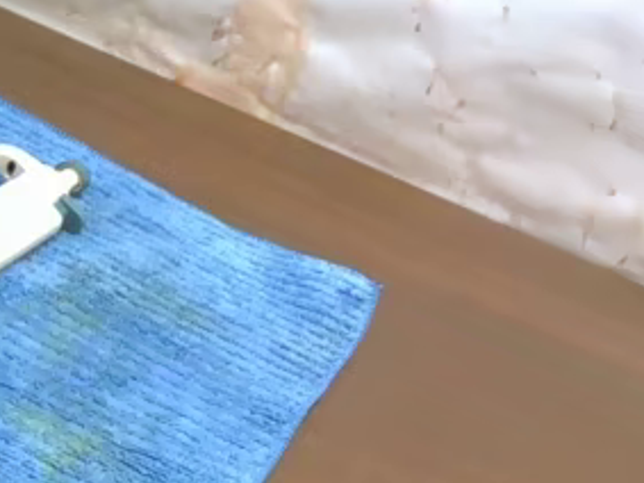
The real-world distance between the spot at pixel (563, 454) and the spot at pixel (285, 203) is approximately 10 inches.
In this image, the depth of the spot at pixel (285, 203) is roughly 20 inches.
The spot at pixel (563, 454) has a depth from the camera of 15 inches.
